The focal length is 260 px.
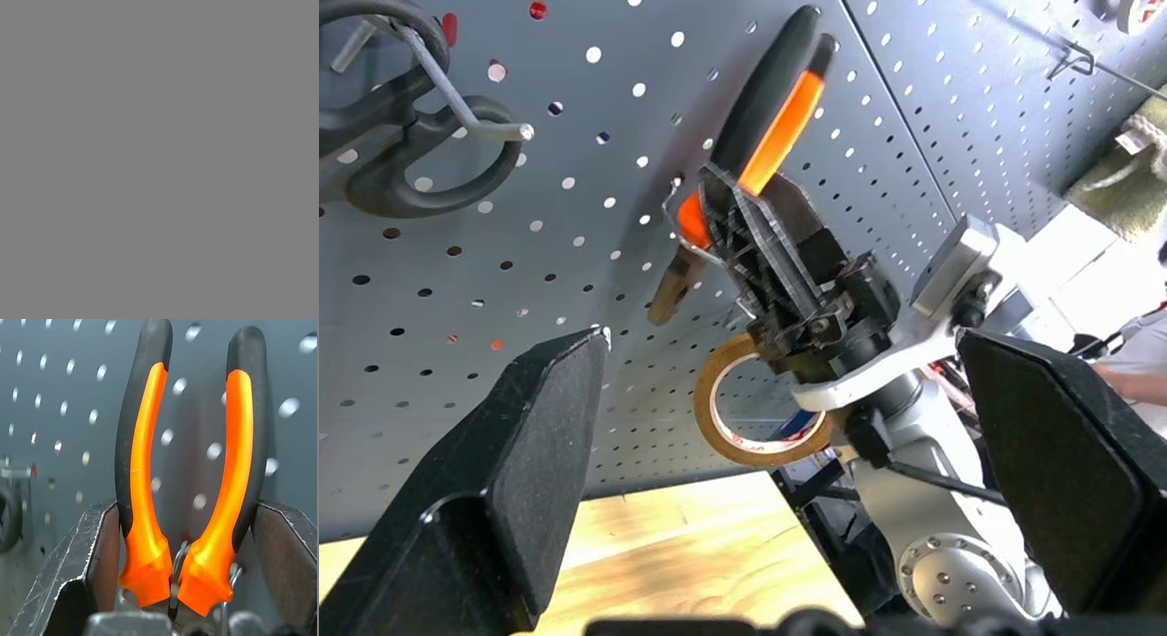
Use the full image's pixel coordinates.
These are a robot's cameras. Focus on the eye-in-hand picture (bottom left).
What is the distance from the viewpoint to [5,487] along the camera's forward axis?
182 mm

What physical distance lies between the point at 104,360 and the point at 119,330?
1.7 centimetres

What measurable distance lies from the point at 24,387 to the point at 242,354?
150mm

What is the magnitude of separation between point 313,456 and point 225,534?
0.170 ft

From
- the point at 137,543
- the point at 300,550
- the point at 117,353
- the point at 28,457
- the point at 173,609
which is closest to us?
the point at 300,550

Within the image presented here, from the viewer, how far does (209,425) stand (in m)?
0.122

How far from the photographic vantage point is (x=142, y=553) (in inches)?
3.47

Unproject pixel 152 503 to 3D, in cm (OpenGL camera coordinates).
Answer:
(-0.2, -0.9, -9.3)

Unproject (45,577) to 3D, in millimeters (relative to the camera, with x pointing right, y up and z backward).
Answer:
(-26, -23, -61)

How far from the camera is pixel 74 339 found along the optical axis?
15.3 cm

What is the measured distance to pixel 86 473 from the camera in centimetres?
15.5

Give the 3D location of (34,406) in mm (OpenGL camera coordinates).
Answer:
(-82, 47, -173)

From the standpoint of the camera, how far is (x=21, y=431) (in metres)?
0.180

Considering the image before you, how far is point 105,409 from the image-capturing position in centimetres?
14.7

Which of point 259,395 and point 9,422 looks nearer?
point 259,395

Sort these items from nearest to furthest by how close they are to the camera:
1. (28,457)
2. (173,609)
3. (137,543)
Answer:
1. (137,543)
2. (173,609)
3. (28,457)

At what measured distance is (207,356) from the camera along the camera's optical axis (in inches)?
4.72

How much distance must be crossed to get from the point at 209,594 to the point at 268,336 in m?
0.105

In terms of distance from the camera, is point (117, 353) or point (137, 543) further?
point (117, 353)

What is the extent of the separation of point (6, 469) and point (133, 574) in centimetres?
14.4

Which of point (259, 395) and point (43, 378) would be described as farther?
point (43, 378)

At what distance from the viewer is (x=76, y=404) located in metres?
0.156

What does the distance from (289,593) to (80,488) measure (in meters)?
0.123
